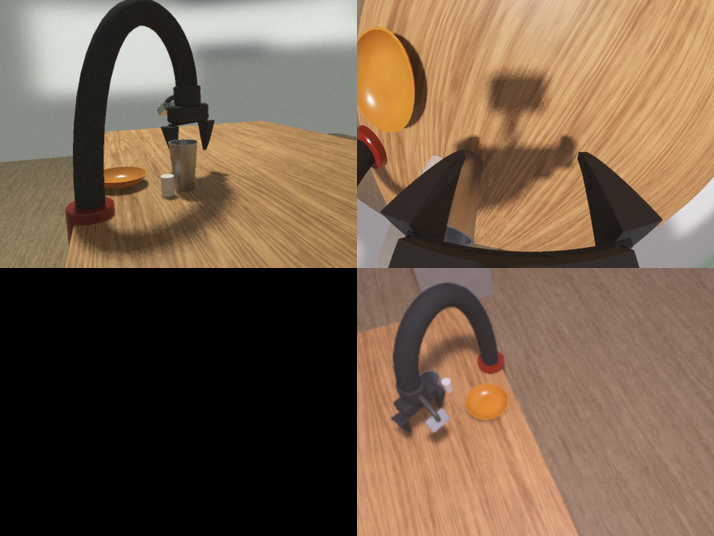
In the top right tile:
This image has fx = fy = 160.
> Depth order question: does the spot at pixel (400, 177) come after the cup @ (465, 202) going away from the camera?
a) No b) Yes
b) Yes
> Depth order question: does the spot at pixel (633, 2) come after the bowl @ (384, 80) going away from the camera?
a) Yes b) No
b) No
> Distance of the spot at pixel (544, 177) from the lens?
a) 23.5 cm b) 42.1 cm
a) 23.5 cm
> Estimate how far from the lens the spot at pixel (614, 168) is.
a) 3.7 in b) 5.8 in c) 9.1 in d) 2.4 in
c) 9.1 in
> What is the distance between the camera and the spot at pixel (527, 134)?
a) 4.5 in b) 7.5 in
b) 7.5 in
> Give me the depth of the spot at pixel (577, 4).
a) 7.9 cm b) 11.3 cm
b) 11.3 cm
